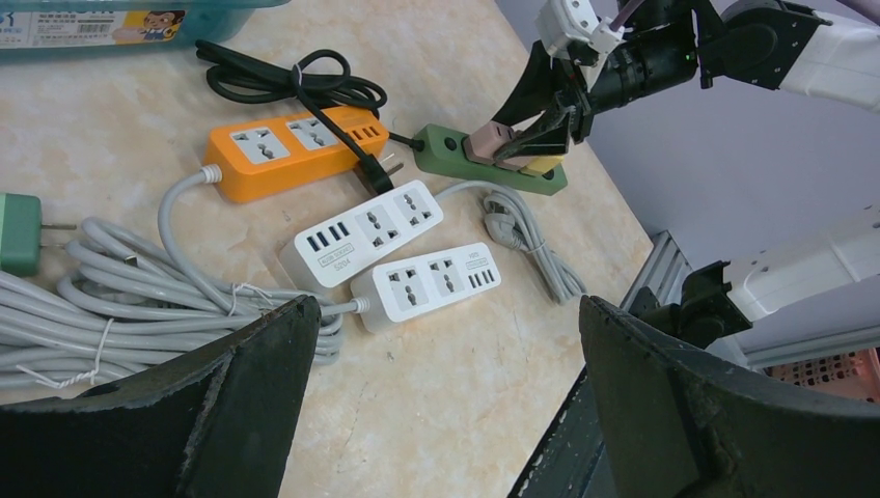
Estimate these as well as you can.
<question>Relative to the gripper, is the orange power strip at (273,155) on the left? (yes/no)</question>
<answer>Yes</answer>
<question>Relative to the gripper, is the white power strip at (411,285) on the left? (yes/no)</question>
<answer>Yes</answer>
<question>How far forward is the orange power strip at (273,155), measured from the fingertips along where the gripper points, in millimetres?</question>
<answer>190 mm</answer>
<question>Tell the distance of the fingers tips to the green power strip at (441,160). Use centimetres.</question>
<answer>35.3 cm</answer>
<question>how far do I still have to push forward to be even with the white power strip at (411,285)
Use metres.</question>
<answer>0.135 m</answer>
